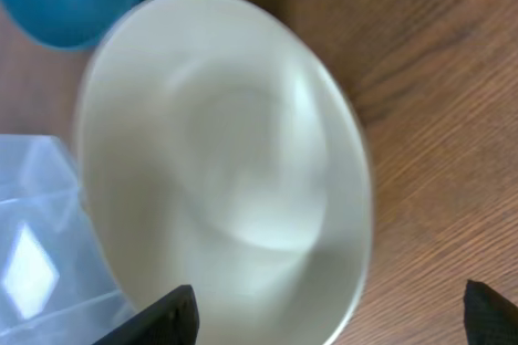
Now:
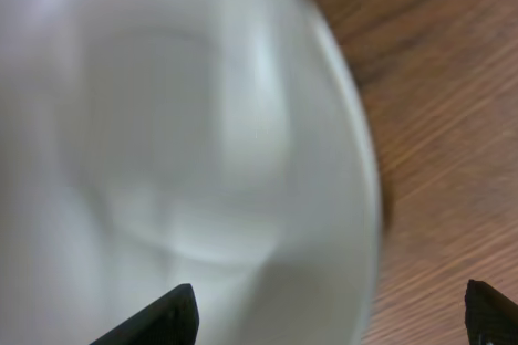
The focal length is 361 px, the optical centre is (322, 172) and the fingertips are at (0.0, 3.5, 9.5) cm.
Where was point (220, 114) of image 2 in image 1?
[277, 142]
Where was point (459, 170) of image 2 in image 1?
[443, 176]
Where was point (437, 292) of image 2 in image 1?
[436, 269]
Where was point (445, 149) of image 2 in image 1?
[433, 161]
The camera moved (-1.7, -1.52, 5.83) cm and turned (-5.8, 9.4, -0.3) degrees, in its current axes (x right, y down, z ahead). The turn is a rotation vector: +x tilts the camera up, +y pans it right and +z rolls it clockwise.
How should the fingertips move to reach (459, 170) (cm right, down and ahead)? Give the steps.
Same point in image 1: (443, 176)
Lens distortion: small
With the camera's turn undone = (443, 176) rotated by (5.8, -9.4, 0.3) degrees = (380, 140)
Disparity in x = 380 - 459 = -79 px
Pixels from centre = 380 - 322 = 58 px
Depth = (focal length * move right - pixels from centre * move ahead) / disparity = (361 * (-1.7) - 58 * 5.83) / (-79) = (-613.7 - 338.14) / (-79) = -951.84 / (-79) = 12.0 cm
Right of the camera = (x - centre x) * depth / focal length = (459 - 322) * 12.0 / 361 = 4.6 cm
Down from the camera = (y - centre y) * depth / focal length = (170 - 172) * 12.0 / 361 = -0.1 cm
Offset = (right, down, depth) - fingertips = (4.6, -0.1, 12.0) - (0.0, 3.5, 9.5) = (4.6, -3.6, 2.5) cm
If I closed now, would that point be between the fingertips? no
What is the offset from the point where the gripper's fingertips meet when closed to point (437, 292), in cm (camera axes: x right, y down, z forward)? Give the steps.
Same point in image 1: (436, 269)
Lens distortion: small
With the camera's turn undone = (436, 269) rotated by (5.8, -9.4, 0.3) degrees = (371, 228)
Disparity in x = 371 - 437 = -66 px
Pixels from centre = 371 - 322 = 49 px
Depth = (focal length * move right - pixels from centre * move ahead) / disparity = (361 * (-1.7) - 49 * 5.83) / (-66) = (-613.7 - 285.67) / (-66) = -899.37 / (-66) = 13.6 cm
Right of the camera = (x - centre x) * depth / focal length = (437 - 322) * 13.6 / 361 = 4.3 cm
Down from the camera = (y - centre y) * depth / focal length = (292 - 172) * 13.6 / 361 = 4.5 cm
Offset = (right, down, depth) - fingertips = (4.3, 4.5, 13.6) - (0.0, 3.5, 9.5) = (4.3, 1.0, 4.1) cm
If I closed now, would that point be between the fingertips? no
